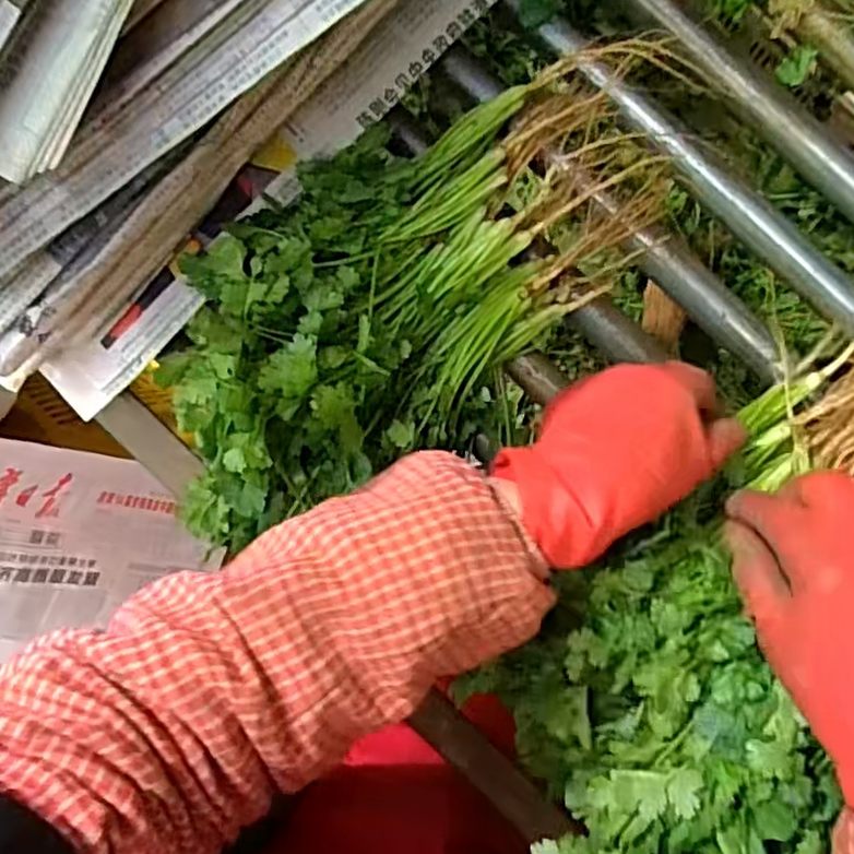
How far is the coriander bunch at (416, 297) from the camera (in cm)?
39.0
